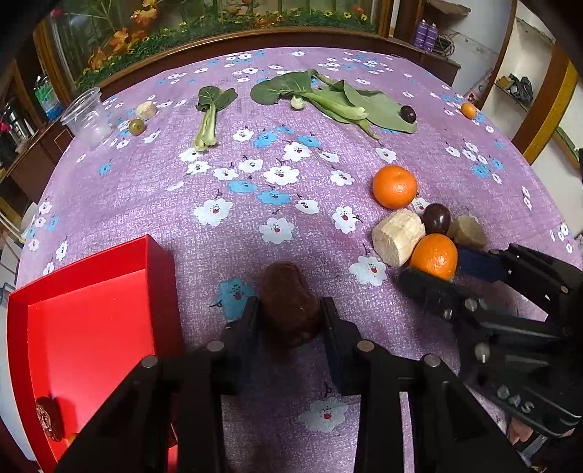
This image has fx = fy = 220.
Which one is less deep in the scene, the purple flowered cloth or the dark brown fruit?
dark brown fruit

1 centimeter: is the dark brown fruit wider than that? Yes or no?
yes

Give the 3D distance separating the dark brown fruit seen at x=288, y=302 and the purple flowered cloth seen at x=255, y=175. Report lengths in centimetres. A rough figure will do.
11

